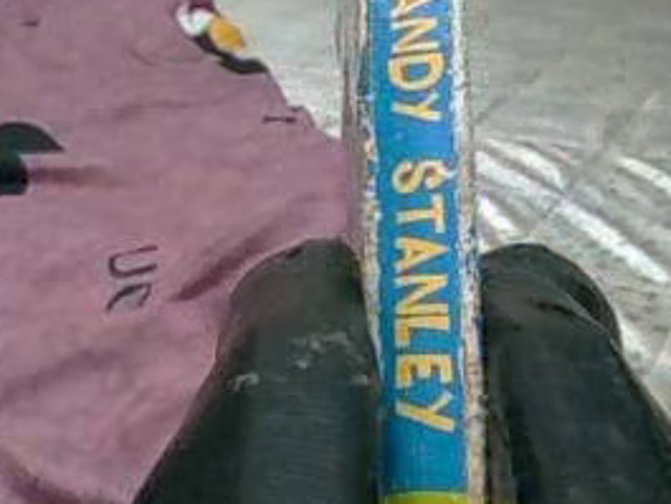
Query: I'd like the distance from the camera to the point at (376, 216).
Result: 0.073 meters
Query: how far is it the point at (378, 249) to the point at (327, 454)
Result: 0.017 meters
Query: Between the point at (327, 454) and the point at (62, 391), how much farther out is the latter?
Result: 0.316 meters
